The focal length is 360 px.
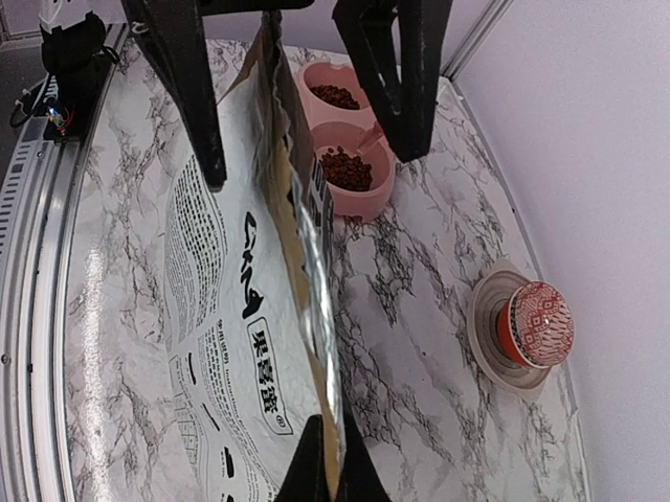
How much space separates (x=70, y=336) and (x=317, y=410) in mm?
349

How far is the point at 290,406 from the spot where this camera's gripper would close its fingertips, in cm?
1.6

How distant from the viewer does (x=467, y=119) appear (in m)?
0.704

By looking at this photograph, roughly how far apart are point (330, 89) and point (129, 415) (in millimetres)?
560

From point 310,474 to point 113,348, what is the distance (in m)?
0.343

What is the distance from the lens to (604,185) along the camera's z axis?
0.464 meters

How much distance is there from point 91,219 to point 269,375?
14.88 inches

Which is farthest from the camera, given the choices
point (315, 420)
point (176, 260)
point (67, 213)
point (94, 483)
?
point (67, 213)

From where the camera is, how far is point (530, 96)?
592mm

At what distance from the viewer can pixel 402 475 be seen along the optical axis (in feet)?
1.167

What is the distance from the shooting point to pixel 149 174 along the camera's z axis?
0.422 m

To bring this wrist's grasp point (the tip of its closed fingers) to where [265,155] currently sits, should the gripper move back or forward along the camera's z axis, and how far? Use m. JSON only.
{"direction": "forward", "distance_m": 0.022}

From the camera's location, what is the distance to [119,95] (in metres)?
0.461

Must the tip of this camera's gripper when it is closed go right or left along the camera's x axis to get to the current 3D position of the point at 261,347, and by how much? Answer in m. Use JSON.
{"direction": "left", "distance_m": 0.023}

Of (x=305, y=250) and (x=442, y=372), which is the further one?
(x=442, y=372)

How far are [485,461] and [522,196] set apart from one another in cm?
48.9

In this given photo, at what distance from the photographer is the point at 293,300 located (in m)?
0.103

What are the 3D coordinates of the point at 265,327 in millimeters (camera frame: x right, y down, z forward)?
(-20, 26, 117)

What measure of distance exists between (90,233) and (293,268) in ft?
1.244

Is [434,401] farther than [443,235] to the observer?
No

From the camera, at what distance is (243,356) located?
12.9 centimetres

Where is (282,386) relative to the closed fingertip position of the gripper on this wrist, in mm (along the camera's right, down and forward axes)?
(-15, -8, 14)

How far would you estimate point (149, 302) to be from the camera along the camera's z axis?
1.171 feet

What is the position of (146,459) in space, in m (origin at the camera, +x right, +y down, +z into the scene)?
(-0.179, 0.209, 0.285)

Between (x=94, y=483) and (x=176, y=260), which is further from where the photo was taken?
(x=94, y=483)

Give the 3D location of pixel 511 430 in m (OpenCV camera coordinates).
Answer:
(0.263, 0.258, 0.422)

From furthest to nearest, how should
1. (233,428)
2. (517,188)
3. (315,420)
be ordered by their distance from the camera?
1. (517,188)
2. (233,428)
3. (315,420)
